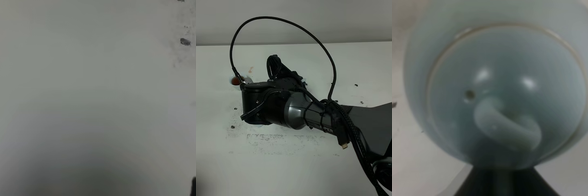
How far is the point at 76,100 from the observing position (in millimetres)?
363

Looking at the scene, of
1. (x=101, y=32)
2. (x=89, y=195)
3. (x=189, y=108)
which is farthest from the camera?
(x=101, y=32)

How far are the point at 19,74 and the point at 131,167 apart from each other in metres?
0.131

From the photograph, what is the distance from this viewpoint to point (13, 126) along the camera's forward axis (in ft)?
1.115

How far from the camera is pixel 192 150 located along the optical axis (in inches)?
13.91

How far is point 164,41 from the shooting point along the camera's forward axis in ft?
1.361

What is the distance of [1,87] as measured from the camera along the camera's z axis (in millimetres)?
358

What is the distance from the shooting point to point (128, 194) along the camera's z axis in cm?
32.4

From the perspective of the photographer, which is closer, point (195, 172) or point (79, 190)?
point (79, 190)

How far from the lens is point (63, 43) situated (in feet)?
1.296

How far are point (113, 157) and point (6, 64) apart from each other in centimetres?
13.2

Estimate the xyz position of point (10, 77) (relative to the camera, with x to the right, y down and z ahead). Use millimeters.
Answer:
(-80, -19, 365)

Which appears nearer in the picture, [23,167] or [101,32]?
[23,167]

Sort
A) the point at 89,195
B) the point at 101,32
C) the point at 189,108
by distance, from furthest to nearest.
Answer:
the point at 101,32
the point at 189,108
the point at 89,195

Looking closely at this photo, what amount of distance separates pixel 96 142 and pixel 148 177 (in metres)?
0.050

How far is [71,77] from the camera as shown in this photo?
375mm

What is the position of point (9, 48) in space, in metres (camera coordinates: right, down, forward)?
(-0.085, -0.048, 0.382)

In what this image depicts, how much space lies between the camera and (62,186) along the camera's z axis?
319 mm

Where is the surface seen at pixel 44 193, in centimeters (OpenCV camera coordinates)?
(-4.1, 7.4, 31.4)

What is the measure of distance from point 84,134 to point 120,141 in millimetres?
31

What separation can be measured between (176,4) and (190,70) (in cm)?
8.7

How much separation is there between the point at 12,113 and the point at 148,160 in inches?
4.81

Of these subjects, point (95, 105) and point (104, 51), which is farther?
point (104, 51)
